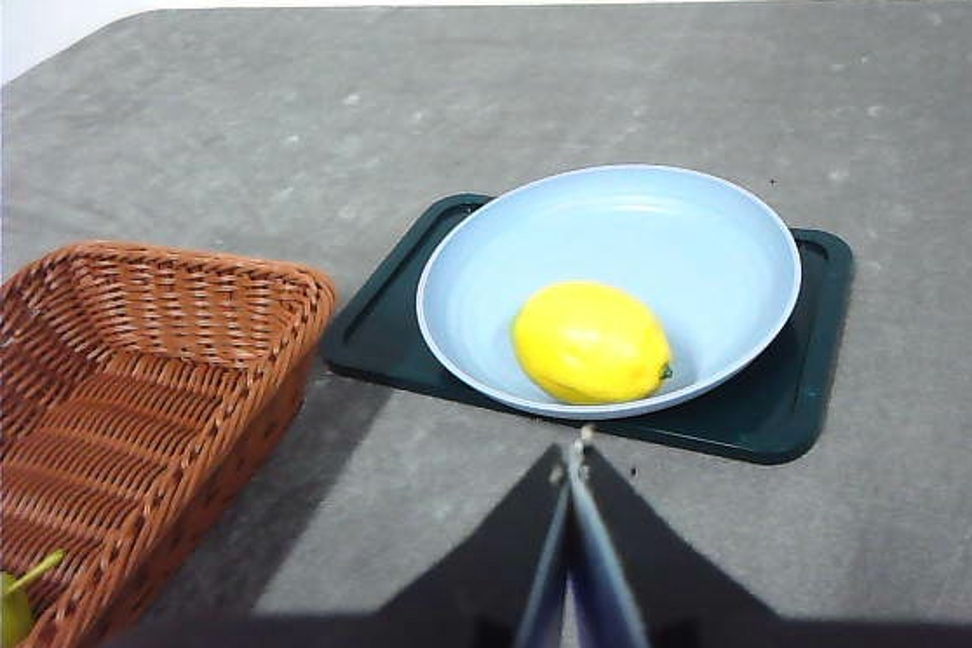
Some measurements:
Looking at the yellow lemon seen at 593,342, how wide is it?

7 cm

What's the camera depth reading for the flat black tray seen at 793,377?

37 cm

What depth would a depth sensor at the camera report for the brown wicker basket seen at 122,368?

43 cm

